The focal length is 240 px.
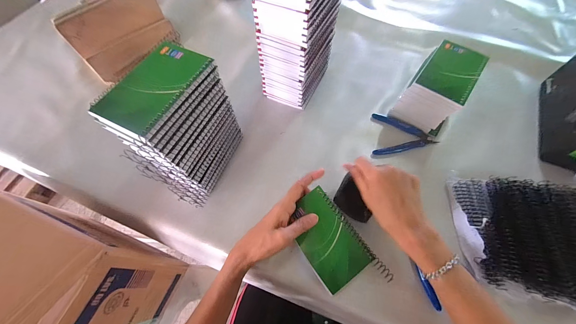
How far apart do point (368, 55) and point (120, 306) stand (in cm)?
67.2

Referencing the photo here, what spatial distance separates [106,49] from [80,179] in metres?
0.273

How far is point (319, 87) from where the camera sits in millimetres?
515

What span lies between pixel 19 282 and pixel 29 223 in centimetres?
8.5

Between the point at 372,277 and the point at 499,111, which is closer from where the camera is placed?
the point at 372,277

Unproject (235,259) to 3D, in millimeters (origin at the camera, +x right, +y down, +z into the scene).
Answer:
(-70, 130, 326)

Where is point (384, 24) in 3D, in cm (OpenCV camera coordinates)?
(24.3, -34.5, 60.9)

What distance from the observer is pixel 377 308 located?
34.0 centimetres

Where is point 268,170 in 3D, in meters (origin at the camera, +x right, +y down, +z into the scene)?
(-0.036, 0.015, 0.437)

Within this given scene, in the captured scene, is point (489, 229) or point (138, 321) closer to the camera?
point (489, 229)

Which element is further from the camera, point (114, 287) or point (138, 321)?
point (138, 321)

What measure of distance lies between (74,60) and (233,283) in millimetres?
603

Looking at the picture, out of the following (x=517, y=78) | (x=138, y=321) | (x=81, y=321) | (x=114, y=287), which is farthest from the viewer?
(x=517, y=78)

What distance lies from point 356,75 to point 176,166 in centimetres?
41.1

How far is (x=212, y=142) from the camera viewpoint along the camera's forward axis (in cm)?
37.3

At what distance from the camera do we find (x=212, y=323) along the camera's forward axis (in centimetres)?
31.6

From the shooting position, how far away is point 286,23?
34.8 centimetres

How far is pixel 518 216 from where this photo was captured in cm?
35.8

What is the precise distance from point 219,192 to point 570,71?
645 millimetres

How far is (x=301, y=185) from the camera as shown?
35.1 centimetres

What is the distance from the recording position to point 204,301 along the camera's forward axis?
12.75 inches

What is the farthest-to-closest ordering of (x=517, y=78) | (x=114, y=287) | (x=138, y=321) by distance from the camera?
1. (x=517, y=78)
2. (x=138, y=321)
3. (x=114, y=287)

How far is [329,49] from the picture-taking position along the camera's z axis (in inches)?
18.98
